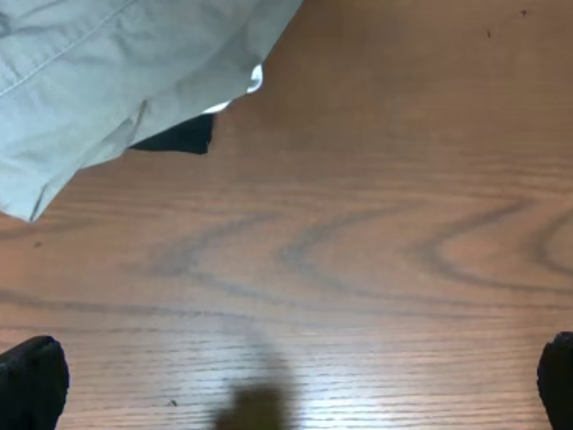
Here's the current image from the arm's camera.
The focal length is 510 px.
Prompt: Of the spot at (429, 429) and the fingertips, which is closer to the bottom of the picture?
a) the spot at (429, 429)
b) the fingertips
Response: a

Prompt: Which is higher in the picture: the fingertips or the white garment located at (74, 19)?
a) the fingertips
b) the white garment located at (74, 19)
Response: b

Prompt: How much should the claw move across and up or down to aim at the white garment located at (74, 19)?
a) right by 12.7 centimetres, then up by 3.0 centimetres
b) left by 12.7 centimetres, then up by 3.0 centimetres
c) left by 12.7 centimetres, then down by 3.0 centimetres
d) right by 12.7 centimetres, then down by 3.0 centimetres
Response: b

